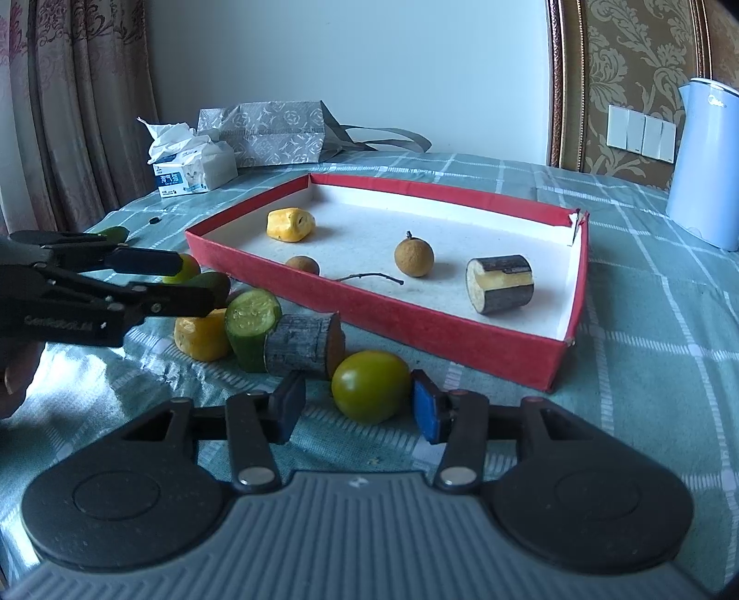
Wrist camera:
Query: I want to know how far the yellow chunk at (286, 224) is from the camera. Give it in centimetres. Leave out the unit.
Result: 30.1
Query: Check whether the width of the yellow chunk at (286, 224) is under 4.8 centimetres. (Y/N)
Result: Y
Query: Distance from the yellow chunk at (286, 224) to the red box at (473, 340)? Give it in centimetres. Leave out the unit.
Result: 20.4
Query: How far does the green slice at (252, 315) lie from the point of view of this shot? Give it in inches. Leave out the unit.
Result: 7.0
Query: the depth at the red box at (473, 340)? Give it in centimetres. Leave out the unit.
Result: 16.0
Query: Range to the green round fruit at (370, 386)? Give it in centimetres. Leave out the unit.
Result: 14.0
